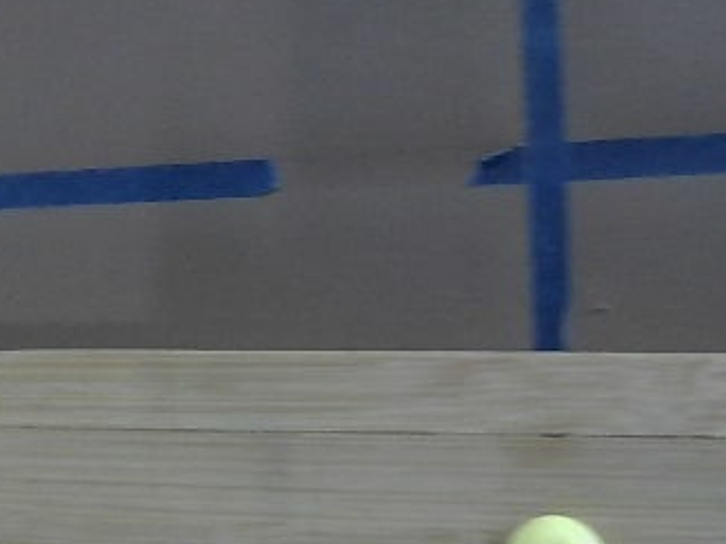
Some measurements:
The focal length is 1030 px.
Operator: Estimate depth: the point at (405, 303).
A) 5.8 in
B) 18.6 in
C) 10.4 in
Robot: C) 10.4 in
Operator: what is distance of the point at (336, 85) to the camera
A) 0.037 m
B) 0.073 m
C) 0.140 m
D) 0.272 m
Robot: D) 0.272 m
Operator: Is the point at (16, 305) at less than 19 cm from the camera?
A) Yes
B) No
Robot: B) No
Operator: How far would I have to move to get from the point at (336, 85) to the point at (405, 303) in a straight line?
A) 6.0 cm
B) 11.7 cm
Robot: A) 6.0 cm
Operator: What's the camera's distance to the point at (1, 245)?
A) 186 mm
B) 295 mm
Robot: B) 295 mm
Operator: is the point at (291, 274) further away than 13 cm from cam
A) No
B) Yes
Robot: B) Yes
